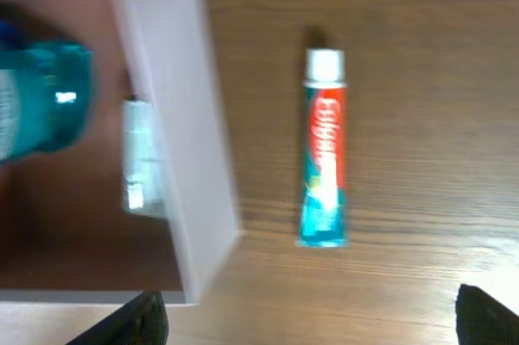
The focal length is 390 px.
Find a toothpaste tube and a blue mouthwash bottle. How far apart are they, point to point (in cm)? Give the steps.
Toothpaste tube: pixel (322, 222), depth ~ 28.5 cm
Blue mouthwash bottle: pixel (6, 90), depth ~ 21.6 cm
Difference in the image plane ~ 20.0 cm
Depth difference = 28.5 - 21.6 = 6.9 cm
Total distance = sqrt(difference in the image plane**2 + depth difference**2) = sqrt(20.0**2 + 6.9**2) = 21.2 cm
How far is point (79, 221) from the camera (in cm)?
33.0
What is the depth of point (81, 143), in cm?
30.7
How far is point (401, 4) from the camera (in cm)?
24.0
